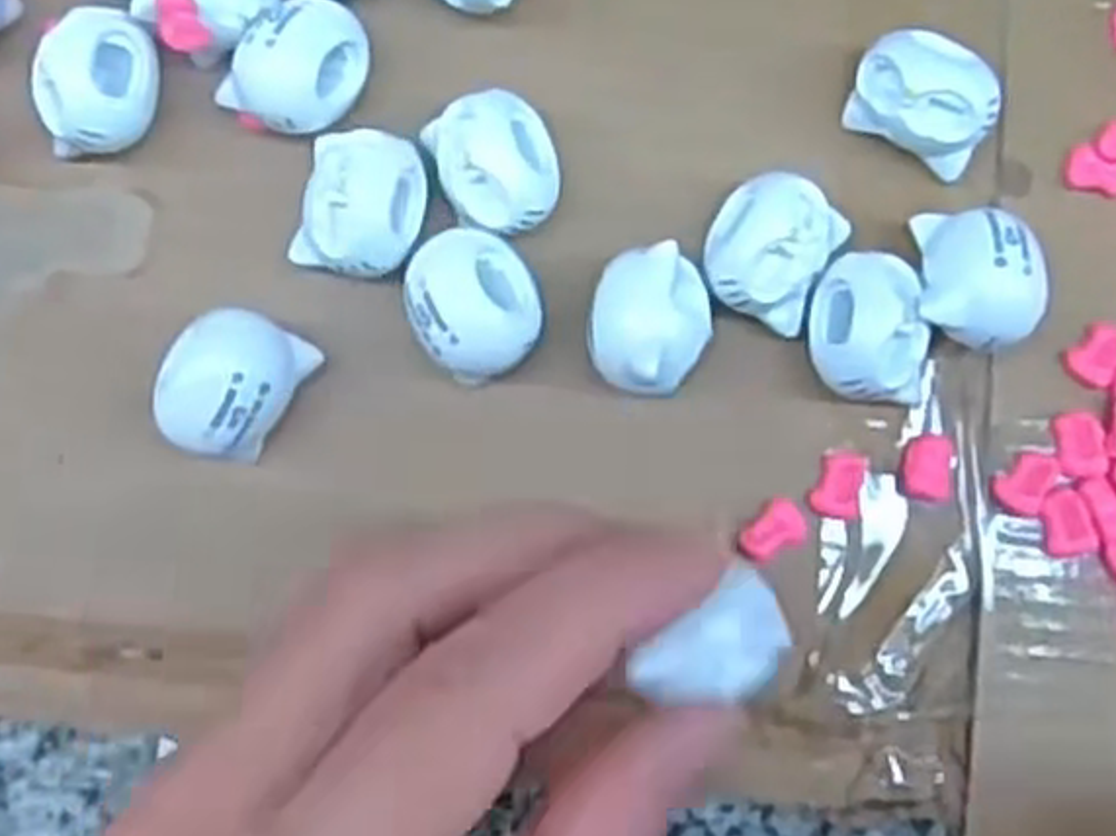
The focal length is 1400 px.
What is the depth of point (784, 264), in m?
0.244
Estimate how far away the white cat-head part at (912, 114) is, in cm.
26.0
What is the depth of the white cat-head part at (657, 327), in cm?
24.9
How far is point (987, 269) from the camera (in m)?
0.239
